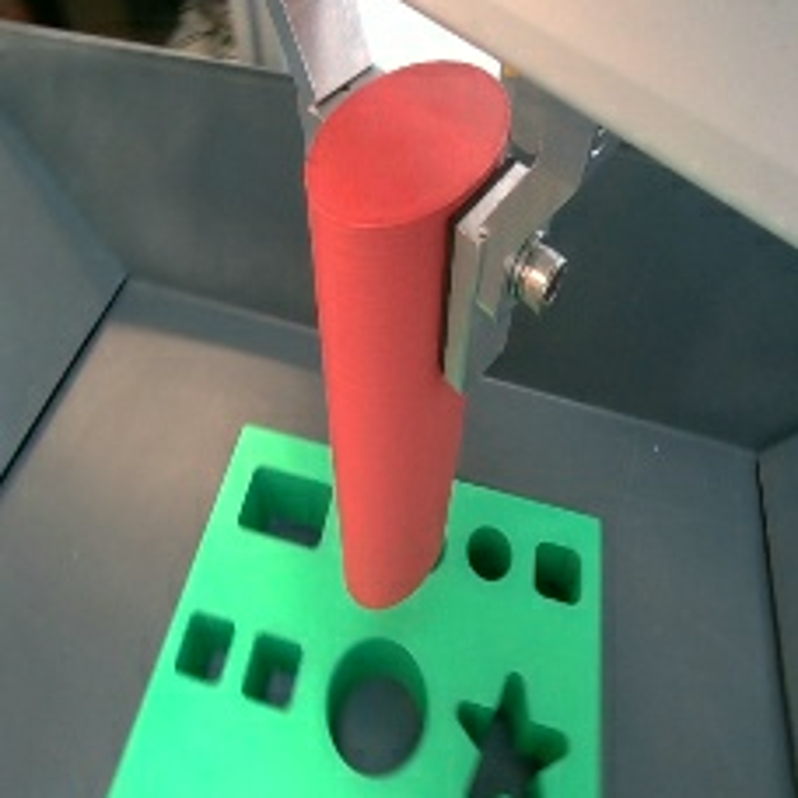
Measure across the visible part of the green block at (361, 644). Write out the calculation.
Physical size ≈ 23.3 cm
Opposite edges: (166, 644), (600, 644)
Apparent size = 600 - 166 = 434 px
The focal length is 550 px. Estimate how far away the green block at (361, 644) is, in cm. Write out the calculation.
Depth = focal length * physical size / apparent size = 550 * 23.3 / 434 = 29.5 cm
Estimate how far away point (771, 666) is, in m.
0.334
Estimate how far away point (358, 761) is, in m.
0.309
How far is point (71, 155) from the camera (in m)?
0.438
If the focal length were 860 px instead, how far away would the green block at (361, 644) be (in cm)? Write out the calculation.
Depth = focal length * physical size / apparent size = 860 * 23.3 / 434 = 46.2 cm
